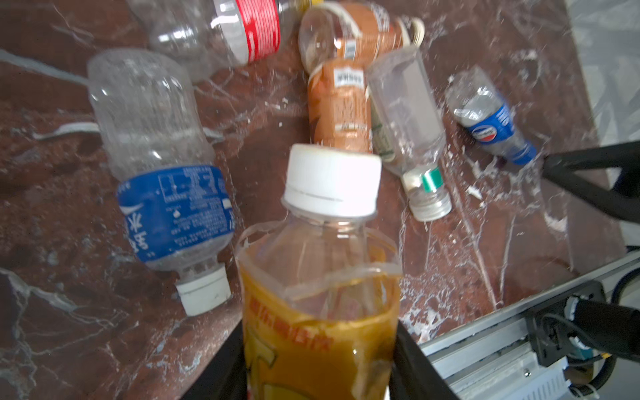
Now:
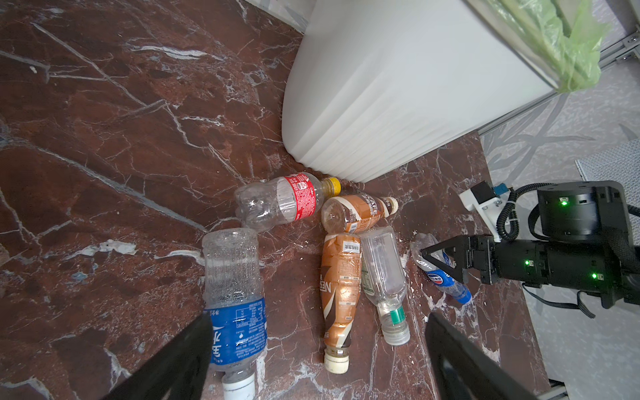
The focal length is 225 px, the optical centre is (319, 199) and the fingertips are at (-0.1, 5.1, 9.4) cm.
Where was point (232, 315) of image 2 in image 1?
[154, 185]
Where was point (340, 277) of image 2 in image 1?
[335, 129]
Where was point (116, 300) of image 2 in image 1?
out of view
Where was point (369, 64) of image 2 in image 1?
out of view
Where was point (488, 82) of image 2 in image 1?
out of view
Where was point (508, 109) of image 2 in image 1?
out of view
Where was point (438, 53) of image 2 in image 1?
out of view
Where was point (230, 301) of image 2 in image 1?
[149, 166]
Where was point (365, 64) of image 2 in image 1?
out of view
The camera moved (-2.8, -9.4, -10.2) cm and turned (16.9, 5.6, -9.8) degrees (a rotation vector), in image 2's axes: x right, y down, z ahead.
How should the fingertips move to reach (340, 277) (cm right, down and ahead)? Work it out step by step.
In image 1: (335, 129)
Lens distortion: small, but non-square pixels can throw off triangulation
Estimated depth ≈ 29.8 cm
Right of the camera ≈ 2.8 cm
Down from the camera ≈ 9.7 cm
Offset = (right, down, depth) − fingertips = (2.8, 9.7, 29.8) − (-0.1, 5.1, 9.4) = (2.9, 4.6, 20.4) cm
Between the fingers? no
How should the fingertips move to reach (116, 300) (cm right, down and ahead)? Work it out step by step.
In image 1: out of view, so can't triangulate
Estimated depth ≈ 22.9 cm
Right of the camera ≈ -20.7 cm
Down from the camera ≈ 9.7 cm
Offset = (right, down, depth) − fingertips = (-20.7, 9.7, 22.9) − (-0.1, 5.1, 9.4) = (-20.6, 4.6, 13.5) cm
Between the fingers? no
